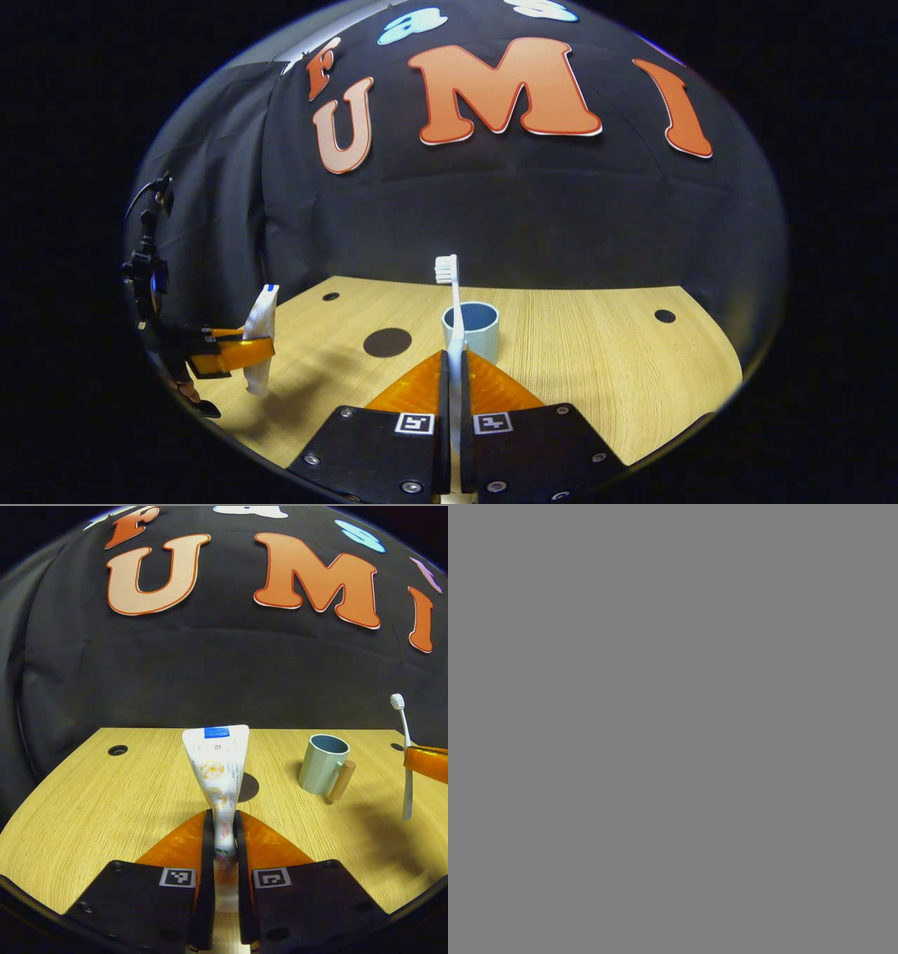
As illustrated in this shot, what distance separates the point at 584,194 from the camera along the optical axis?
35.8 centimetres

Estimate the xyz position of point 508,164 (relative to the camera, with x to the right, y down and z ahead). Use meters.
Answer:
(0.110, -0.203, 0.386)

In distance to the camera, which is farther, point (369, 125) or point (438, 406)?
point (369, 125)

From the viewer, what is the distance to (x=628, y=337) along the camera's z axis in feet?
0.930

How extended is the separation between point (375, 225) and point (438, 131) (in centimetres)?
32.5

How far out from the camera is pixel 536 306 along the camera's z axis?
0.453 meters

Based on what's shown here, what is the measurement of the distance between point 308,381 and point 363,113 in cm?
66.5

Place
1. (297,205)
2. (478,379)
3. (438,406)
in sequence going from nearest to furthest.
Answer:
(438,406) → (478,379) → (297,205)

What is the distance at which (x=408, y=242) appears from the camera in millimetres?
573

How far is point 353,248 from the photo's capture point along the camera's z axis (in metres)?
0.664

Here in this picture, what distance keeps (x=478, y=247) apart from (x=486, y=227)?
0.203 feet

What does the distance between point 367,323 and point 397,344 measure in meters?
0.112

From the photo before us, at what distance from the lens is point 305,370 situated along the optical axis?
0.973ft

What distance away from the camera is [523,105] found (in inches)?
11.90

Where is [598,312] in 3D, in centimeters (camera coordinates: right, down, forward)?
(31.0, 12.9, 37.9)

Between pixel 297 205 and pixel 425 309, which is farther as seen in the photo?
pixel 297 205

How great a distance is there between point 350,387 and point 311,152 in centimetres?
73.9

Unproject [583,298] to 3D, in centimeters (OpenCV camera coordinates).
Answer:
(30.1, 10.6, 43.9)

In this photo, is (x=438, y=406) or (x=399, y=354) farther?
(x=399, y=354)

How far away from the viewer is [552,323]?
38.6cm

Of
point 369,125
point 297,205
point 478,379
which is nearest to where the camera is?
point 478,379

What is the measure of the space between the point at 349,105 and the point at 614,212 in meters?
0.694

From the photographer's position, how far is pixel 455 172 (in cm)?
43.1
